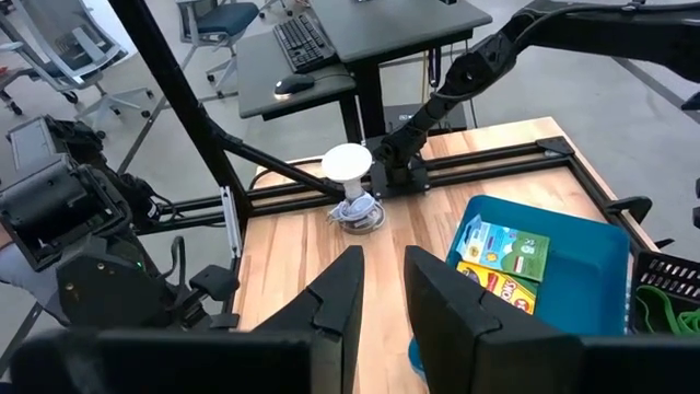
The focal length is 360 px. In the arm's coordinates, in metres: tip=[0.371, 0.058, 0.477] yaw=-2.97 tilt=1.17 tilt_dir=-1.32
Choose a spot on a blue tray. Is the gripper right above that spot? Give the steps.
Blue tray: pixel (582, 293)
Going straight down, the gripper lands: below the image
Error right in the image ≈ 0.225 m
Error up in the image ≈ 0.169 m
Image right, in the arm's axes = (cos(yaw), sin(yaw)) = (cos(-2.97), sin(-2.97)) = (-0.985, -0.171)
Image up, in the arm's axes = (-sin(yaw), cos(yaw)) = (0.171, -0.985)
Move = error right × image right + error up × image up = 0.225 × (-0.985, -0.171) + 0.169 × (0.171, -0.985) = (-0.193, -0.205) m
Target = tip + move = (0.371, 0.058) + (-0.193, -0.205) = (0.178, -0.147) m
Length of the move = √((-0.193)² + (-0.205)²) = 0.282 m
Lined up (within 0.02 m)? 0.282 ≥ 0.02, so no
